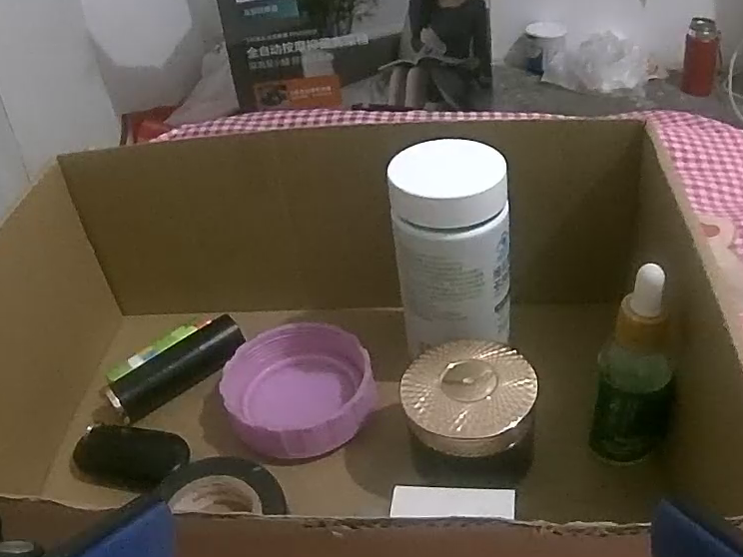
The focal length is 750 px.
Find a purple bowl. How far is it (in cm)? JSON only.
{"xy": [297, 389], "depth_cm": 35.4}
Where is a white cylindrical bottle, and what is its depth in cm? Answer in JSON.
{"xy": [446, 186], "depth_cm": 29.7}
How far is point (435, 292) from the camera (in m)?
0.321
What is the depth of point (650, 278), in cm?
25.6
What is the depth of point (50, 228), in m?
0.343
